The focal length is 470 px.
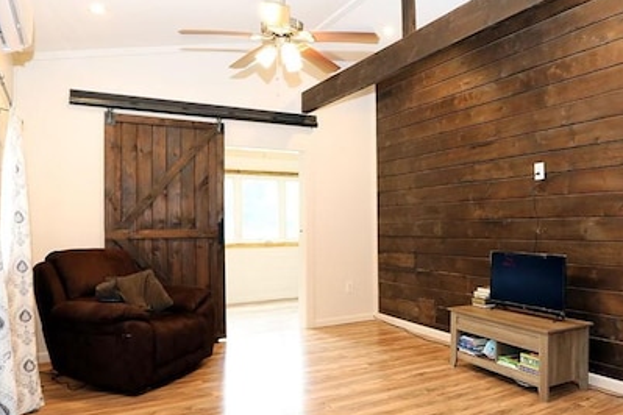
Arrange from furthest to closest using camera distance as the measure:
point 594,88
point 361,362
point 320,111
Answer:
point 320,111, point 361,362, point 594,88

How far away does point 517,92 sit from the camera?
3728 mm

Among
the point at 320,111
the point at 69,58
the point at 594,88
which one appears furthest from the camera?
the point at 320,111

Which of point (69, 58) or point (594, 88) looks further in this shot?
point (69, 58)

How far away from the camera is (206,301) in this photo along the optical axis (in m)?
4.25

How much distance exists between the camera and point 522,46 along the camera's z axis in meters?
3.70

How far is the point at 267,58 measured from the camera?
3479 mm

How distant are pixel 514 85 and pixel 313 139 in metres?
2.52

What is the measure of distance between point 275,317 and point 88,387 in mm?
2847

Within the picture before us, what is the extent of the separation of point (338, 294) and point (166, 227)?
2.07 m

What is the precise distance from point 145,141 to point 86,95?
0.62m

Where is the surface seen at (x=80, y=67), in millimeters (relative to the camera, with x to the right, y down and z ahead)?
(-2118, -1290, 4820)

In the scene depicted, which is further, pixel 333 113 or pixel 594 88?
pixel 333 113

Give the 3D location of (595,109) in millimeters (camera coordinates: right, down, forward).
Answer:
(1979, -680, 3100)

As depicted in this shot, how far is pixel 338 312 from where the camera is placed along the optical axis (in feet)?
18.5

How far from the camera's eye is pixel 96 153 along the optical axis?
484cm

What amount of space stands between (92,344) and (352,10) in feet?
11.2

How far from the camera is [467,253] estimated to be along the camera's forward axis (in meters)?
4.27

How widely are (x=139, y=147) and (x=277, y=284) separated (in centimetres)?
350

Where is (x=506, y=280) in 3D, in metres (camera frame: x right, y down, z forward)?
(1.52, 0.57, 3.49)

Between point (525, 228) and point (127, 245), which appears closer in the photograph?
point (525, 228)

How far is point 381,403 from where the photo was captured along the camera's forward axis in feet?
9.91

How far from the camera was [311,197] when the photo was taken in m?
5.63
